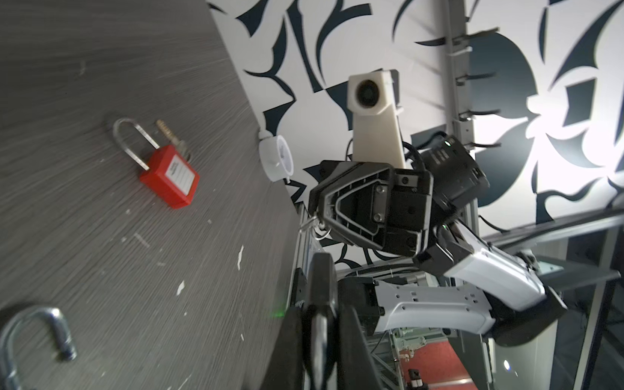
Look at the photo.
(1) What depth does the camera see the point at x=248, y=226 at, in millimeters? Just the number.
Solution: 396
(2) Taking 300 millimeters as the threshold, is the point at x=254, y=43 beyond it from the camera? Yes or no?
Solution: Yes
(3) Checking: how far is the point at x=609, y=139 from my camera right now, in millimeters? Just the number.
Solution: 587
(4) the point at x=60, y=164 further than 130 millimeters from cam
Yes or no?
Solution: Yes
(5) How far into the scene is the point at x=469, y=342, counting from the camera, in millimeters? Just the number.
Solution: 697
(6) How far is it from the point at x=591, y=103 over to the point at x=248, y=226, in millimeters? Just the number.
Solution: 790
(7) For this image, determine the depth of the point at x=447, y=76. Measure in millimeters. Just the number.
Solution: 542
